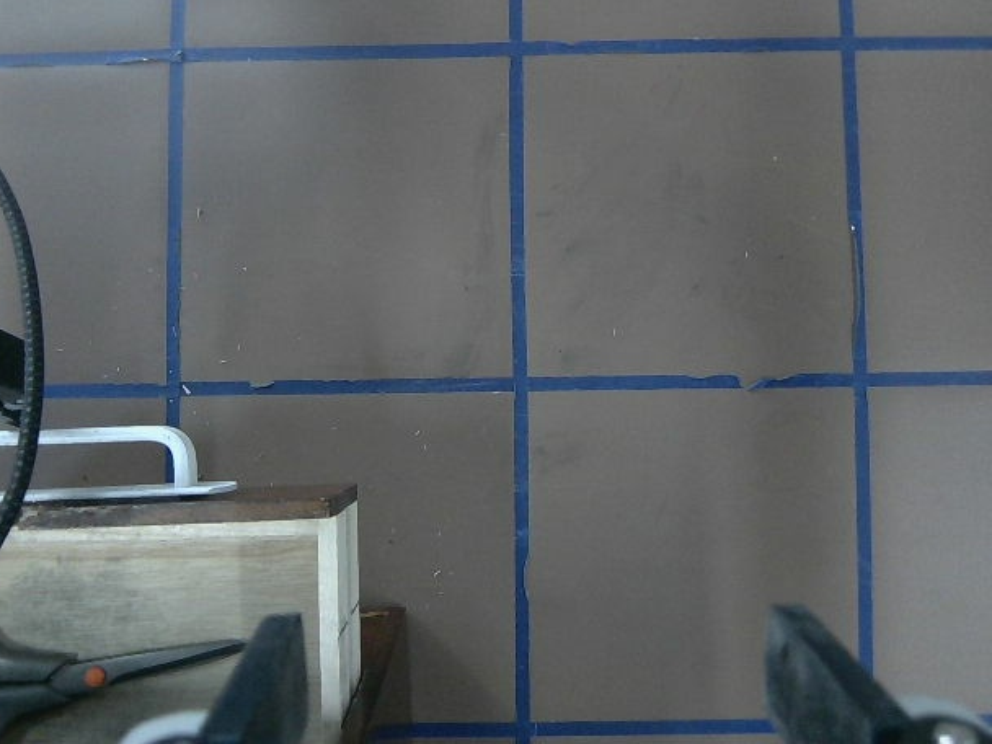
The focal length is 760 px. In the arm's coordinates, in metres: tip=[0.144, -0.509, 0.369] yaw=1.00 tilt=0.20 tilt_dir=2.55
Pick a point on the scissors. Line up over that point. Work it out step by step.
Scissors: at (7, 679)
Going straight down, the gripper lands at: (495, 489)
Error right in the image ~ -0.232 m
Error up in the image ~ -0.068 m
Image right, in the arm's axes = (cos(yaw), sin(yaw)) = (cos(1.00), sin(1.00)) = (0.540, 0.841)
Image up, in the arm's axes = (-sin(yaw), cos(yaw)) = (-0.841, 0.540)
Move = error right * image right + error up * image up = -0.232 * (0.540, 0.841) + (-0.068) * (-0.841, 0.540) = (-0.068, -0.232) m
Target = tip + move = (0.144, -0.509) + (-0.068, -0.232) = (0.076, -0.741) m
Distance to move = sqrt((-0.068)**2 + (-0.232)**2) = 0.242 m
Lined up to begin with (within 0.02 m)? 0.242 >= 0.02, so no
